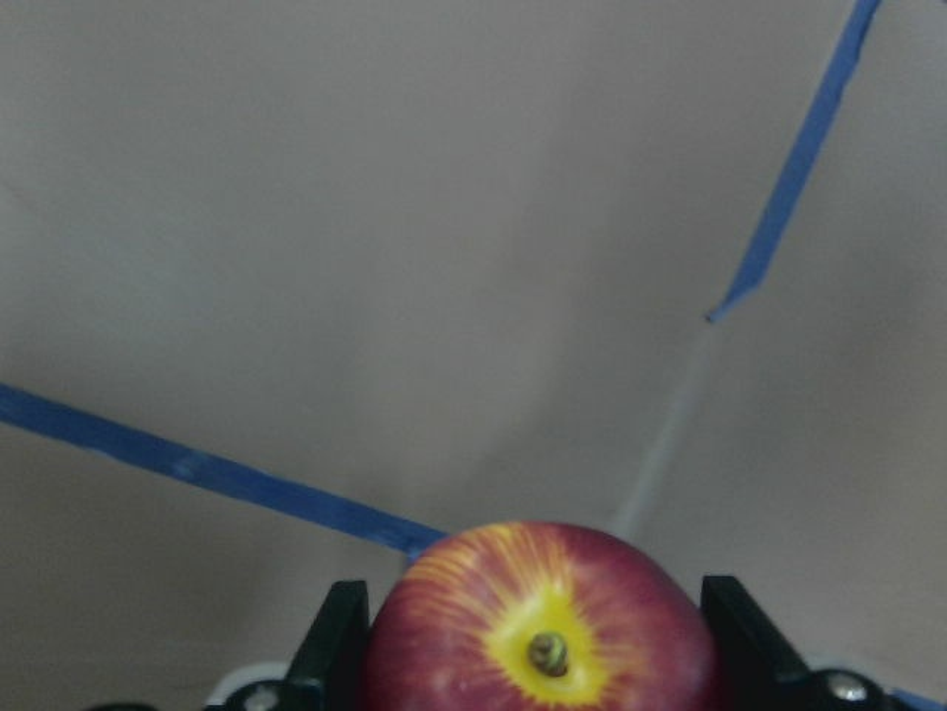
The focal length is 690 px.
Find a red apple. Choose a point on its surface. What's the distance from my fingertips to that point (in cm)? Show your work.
Where the fingertips would meet: at (530, 604), depth ~ 16.0 cm
Red apple: at (527, 615), depth ~ 13.3 cm
Ahead = object depth - fingertip depth = 13.3 - 16.0 = -2.7 cm
Right of the fingertips ~ -0.3 cm
Down from the fingertips ~ -0.8 cm
Distance = sqrt(ahead**2 + right**2 + down**2) = sqrt((-2.7)**2 + (-0.3)**2 + (-0.8)**2) = 2.8 cm
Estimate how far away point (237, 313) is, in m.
0.193
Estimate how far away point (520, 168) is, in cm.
20.6
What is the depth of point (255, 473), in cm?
19.8
